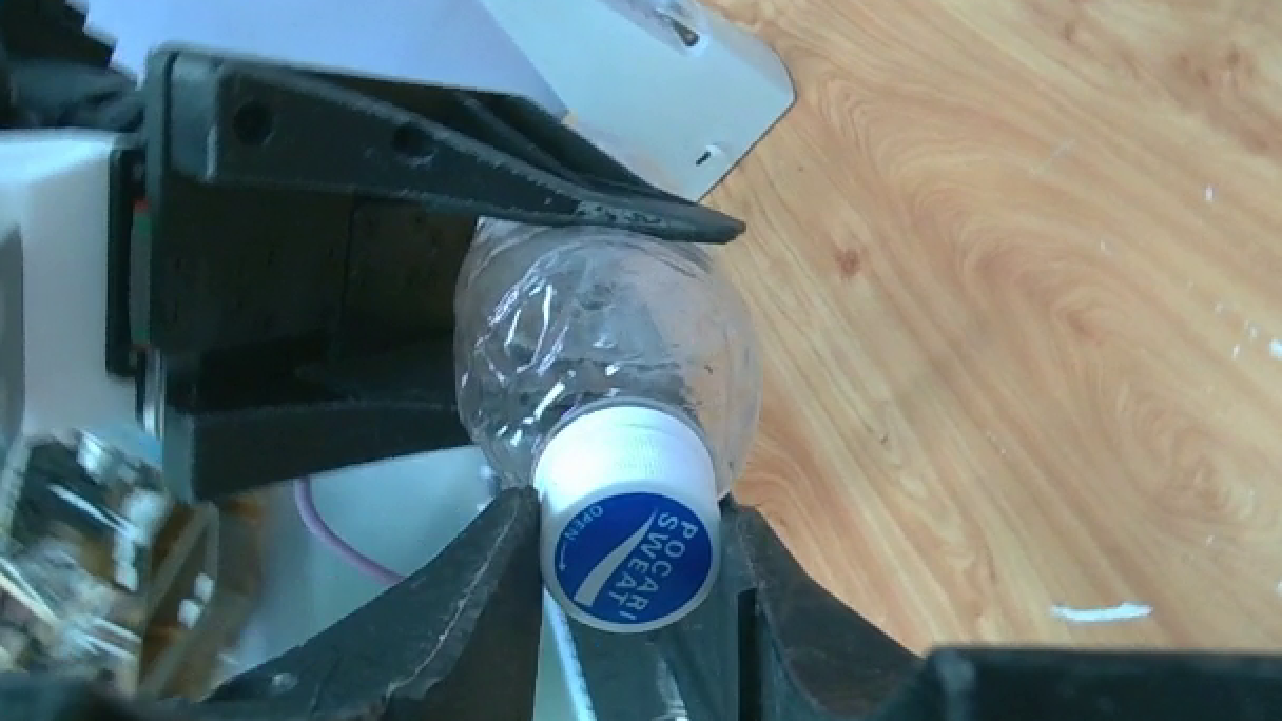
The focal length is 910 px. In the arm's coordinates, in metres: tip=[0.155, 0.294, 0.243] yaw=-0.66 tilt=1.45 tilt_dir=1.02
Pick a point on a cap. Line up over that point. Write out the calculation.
Cap: pixel (625, 469)
Spot straight below the gripper: (633, 515)
Gap right in the image ≈ 0.009 m
Gap up in the image ≈ 0.002 m
Image right, in the arm's axes = (cos(yaw), sin(yaw)) = (cos(-0.66), sin(-0.66)) = (0.790, -0.613)
Image up, in the arm's axes = (-sin(yaw), cos(yaw)) = (0.613, 0.790)
Move = gap right × image right + gap up × image up = 0.009 × (0.790, -0.613) + 0.002 × (0.613, 0.790) = (0.008, -0.004) m
Goal = tip + move = (0.155, 0.294) + (0.008, -0.004) = (0.163, 0.290) m
Distance to move = √(0.008² + (-0.004)²) = 0.009 m
Already lined up (within 0.02 m)? 0.009 < 0.02, so yes
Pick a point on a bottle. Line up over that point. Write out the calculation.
Bottle: pixel (608, 353)
Spot straight below the gripper: (633, 515)
Gap right in the image ≈ -0.010 m
Gap up in the image ≈ 0.037 m
Image right, in the arm's axes = (cos(yaw), sin(yaw)) = (cos(-0.66), sin(-0.66)) = (0.790, -0.613)
Image up, in the arm's axes = (-sin(yaw), cos(yaw)) = (0.613, 0.790)
Move = gap right × image right + gap up × image up = -0.010 × (0.790, -0.613) + 0.037 × (0.613, 0.790) = (0.015, 0.035) m
Goal = tip + move = (0.155, 0.294) + (0.015, 0.035) = (0.170, 0.329) m
Distance to move = √(0.015² + 0.035²) = 0.038 m
Already lined up (within 0.02 m)? 0.038 ≥ 0.02, so no
